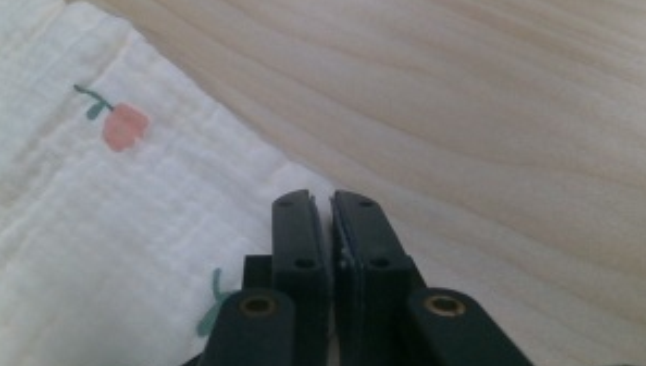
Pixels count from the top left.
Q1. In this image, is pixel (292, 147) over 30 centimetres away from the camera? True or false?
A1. False.

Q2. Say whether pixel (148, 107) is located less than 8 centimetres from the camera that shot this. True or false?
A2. False.

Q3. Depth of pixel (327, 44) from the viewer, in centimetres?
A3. Approx. 14.7 centimetres.

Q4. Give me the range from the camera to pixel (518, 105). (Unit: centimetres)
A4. Approx. 13.4 centimetres.

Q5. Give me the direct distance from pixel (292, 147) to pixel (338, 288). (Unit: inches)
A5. Approx. 2.2 inches.

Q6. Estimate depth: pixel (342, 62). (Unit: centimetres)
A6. Approx. 14.4 centimetres.

